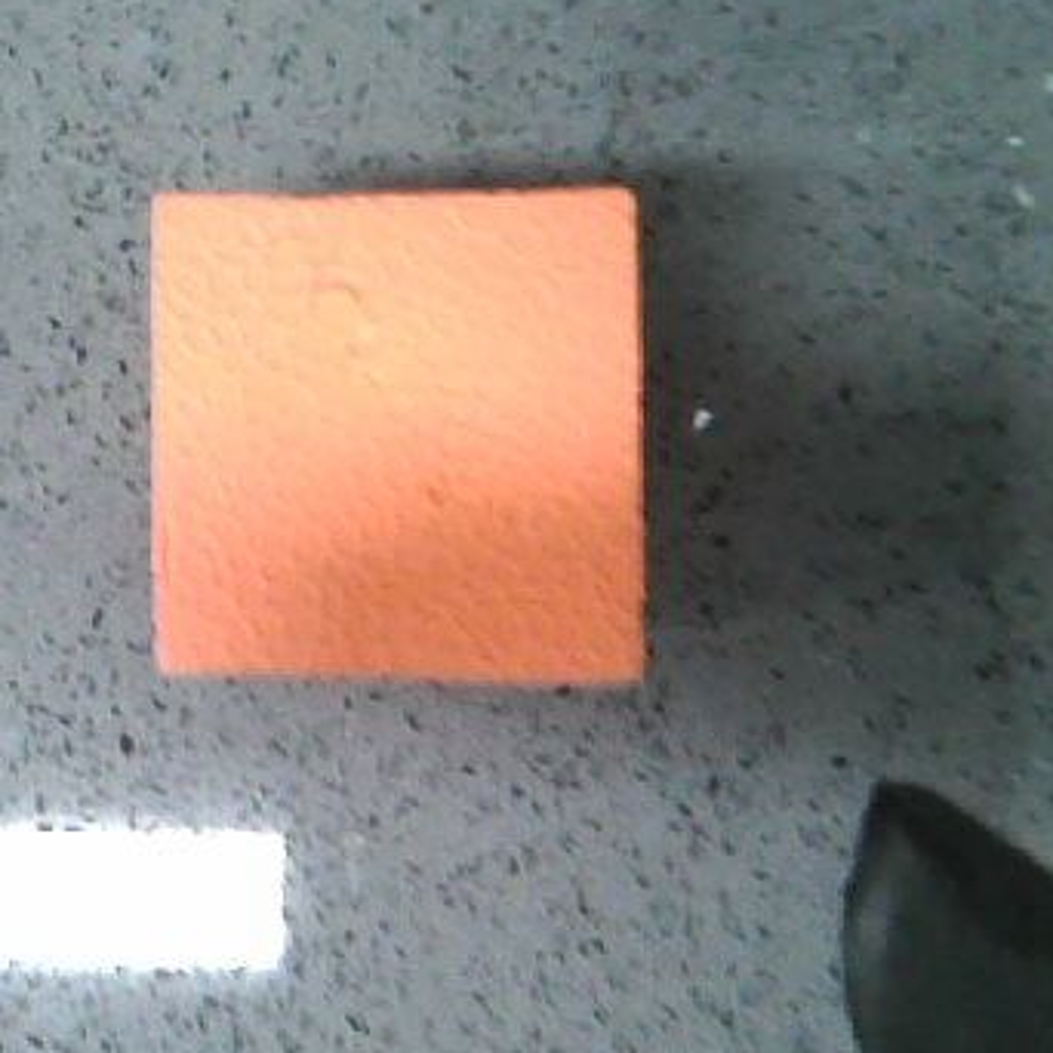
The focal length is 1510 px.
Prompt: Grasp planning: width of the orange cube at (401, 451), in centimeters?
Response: 6.0

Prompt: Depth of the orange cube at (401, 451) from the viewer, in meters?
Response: 0.187

